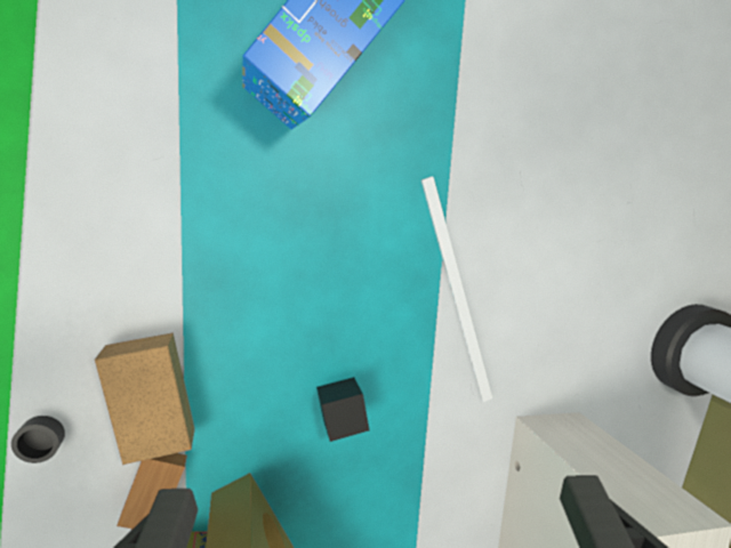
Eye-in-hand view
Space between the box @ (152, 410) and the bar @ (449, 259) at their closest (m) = 0.220
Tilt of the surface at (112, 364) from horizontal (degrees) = 0
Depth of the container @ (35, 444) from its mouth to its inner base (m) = 0.012
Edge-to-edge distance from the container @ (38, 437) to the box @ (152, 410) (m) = 0.043
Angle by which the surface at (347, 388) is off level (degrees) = 90
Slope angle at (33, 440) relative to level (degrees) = 1
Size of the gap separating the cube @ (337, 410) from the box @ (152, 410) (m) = 0.100
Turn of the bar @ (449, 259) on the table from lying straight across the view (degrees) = 72
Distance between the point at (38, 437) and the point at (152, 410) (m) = 0.095
